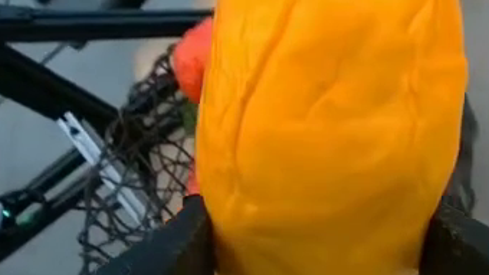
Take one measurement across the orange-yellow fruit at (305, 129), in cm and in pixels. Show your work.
Physical size: about 5.2 cm
Opposite edges: (196, 136), (461, 121)
Apparent size = sqrt((461 - 196)^2 + (136 - 121)^2) = 265 px
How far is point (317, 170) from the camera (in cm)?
8.4
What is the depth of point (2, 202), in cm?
60.4
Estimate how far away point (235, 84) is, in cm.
8.4
